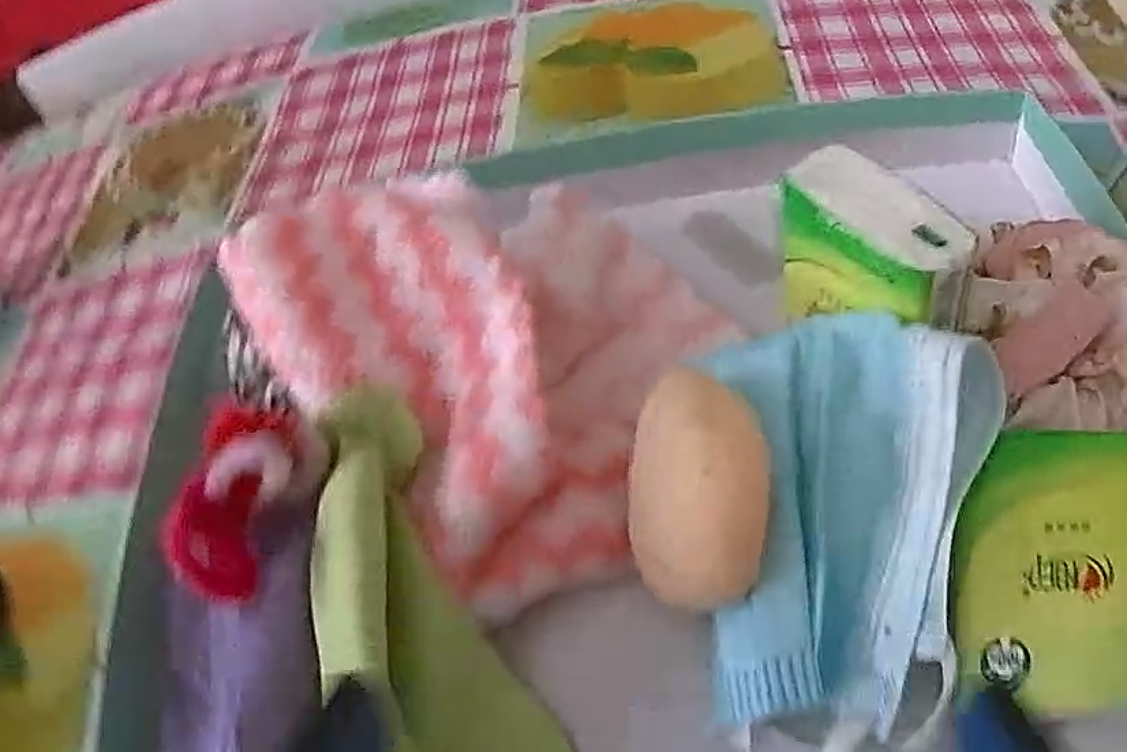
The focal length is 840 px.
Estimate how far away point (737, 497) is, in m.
0.159
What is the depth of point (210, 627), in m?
0.192
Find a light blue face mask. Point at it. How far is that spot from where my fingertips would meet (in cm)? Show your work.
Where the fingertips would meet: at (671, 685), depth: about 12.9 cm
Light blue face mask: at (880, 418), depth: about 17.7 cm
Forward = object depth - fingertip depth = 17.7 - 12.9 = 4.8 cm
Right of the fingertips: about 4.6 cm
Down from the fingertips: about -4.4 cm
Straight-line distance = sqrt(forward^2 + right^2 + down^2) = sqrt(4.8^2 + 4.6^2 + (-4.4)^2) = 8.0 cm
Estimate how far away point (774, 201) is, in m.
0.274
